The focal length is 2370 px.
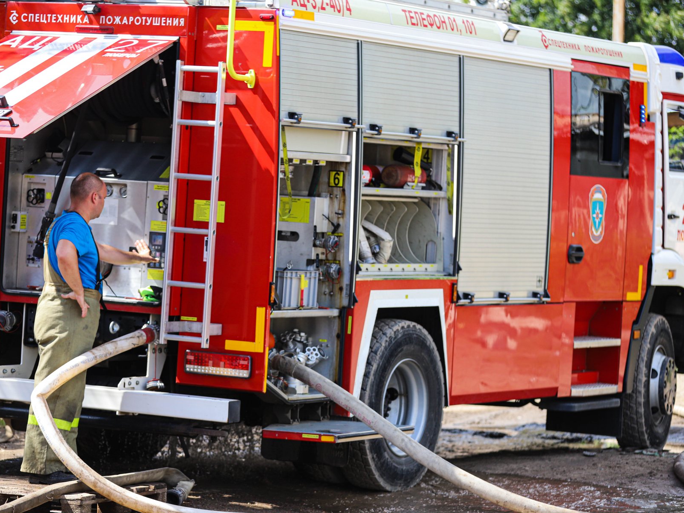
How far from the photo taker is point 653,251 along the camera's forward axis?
68.5 feet

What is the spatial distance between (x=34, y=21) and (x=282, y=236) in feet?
6.91

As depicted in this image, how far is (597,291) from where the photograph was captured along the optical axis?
64.6 ft

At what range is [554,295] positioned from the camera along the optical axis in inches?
741

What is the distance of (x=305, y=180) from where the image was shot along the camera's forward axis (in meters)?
15.4

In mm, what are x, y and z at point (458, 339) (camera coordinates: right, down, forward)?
(847, 603, 17159)

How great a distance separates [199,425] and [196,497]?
122 cm

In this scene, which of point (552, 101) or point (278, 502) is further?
point (552, 101)

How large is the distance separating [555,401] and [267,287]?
6.38 meters

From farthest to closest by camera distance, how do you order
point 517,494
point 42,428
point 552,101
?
point 552,101 > point 517,494 > point 42,428

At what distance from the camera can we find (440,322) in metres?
16.9

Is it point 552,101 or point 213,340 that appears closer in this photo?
point 213,340

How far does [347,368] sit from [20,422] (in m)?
2.50

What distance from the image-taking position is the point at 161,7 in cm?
1440

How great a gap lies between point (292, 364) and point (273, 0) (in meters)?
2.25

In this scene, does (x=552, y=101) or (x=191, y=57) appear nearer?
(x=191, y=57)

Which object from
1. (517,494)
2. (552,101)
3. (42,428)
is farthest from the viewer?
(552,101)

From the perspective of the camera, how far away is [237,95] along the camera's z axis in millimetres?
13998

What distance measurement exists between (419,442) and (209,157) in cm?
366

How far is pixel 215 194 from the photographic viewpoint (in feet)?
45.1

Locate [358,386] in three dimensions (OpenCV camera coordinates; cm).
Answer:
(11, 85, 1548)

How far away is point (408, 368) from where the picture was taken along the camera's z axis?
1661 cm

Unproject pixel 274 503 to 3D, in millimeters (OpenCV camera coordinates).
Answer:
(-438, 1606, 15397)
